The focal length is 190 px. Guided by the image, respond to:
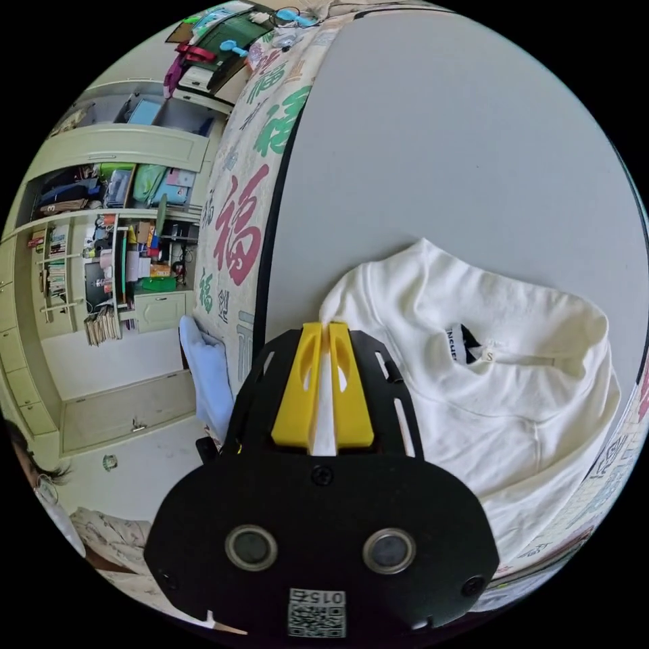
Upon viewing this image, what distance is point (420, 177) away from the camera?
10.7 cm

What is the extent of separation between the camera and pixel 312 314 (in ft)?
0.632

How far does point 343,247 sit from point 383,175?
0.074 metres

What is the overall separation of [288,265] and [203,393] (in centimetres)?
31.6

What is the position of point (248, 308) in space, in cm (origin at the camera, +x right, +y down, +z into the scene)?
(-11.6, -3.4, 27.4)

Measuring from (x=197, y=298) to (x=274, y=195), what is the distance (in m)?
0.374

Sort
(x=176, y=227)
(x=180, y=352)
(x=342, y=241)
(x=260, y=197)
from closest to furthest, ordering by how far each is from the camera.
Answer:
(x=342, y=241)
(x=260, y=197)
(x=176, y=227)
(x=180, y=352)

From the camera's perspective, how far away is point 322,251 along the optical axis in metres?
0.174

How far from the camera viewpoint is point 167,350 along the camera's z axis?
6.716 feet

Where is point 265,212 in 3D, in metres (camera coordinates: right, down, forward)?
(-0.082, -0.161, 0.223)

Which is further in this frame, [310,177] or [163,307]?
[163,307]

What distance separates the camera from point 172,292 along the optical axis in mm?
1471

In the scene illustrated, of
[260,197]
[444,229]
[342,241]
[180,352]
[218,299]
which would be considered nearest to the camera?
[444,229]

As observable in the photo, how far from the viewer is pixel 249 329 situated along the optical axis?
27.8cm

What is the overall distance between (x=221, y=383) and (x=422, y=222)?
38.6 centimetres

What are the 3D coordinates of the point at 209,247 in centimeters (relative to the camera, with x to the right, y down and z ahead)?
(-25.9, -18.6, 35.8)

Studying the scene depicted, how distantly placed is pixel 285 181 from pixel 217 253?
22.2 centimetres

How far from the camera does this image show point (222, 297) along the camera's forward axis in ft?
1.096

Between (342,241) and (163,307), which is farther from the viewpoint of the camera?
(163,307)

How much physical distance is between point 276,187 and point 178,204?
1957mm

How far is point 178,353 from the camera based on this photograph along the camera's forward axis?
220.1cm

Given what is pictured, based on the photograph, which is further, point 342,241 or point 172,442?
point 172,442

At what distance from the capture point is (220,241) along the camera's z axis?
0.319m
